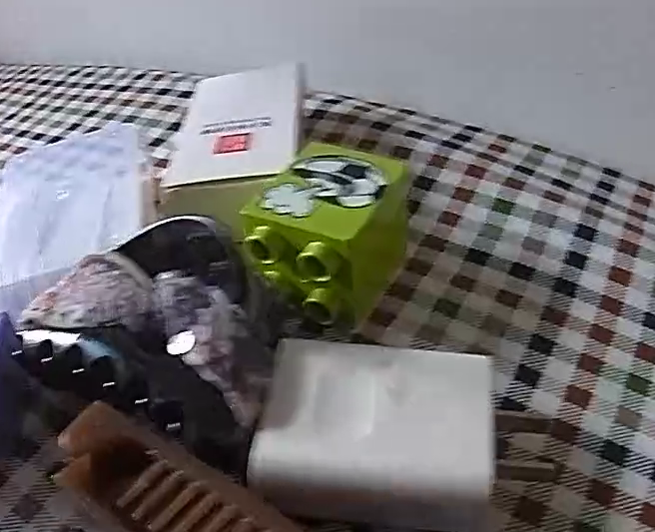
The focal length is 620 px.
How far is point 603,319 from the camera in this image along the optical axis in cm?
16.3

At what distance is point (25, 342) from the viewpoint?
0.140m

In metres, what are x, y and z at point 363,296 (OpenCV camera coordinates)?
(0.010, 0.008, 0.166)

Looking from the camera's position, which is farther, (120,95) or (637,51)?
(120,95)

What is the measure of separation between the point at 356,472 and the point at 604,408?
0.072 m

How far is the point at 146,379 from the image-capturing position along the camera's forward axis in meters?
0.123

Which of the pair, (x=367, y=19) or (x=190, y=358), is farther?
(x=367, y=19)

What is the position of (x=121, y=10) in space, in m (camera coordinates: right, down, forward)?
(-0.107, -0.143, 0.302)

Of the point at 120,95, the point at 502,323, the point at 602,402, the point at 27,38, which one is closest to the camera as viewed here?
the point at 602,402

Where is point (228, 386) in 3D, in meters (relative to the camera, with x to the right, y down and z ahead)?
(-0.020, 0.024, 0.119)

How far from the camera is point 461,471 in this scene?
110mm

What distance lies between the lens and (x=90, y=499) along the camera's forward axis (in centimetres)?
11.2

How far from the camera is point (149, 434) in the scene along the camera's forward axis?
12.0 cm

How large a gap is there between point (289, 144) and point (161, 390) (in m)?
0.096

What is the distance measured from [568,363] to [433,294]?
0.043m

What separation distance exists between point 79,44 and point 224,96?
176 mm

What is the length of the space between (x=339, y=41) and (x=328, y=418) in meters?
0.186

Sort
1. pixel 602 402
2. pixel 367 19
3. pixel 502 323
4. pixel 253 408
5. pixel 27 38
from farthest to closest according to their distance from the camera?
pixel 27 38 > pixel 367 19 > pixel 502 323 > pixel 602 402 > pixel 253 408

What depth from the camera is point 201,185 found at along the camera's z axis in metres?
0.182

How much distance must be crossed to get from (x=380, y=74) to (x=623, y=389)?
16.6 cm

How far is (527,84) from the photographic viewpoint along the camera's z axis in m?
0.222

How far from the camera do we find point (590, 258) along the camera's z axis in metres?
0.180
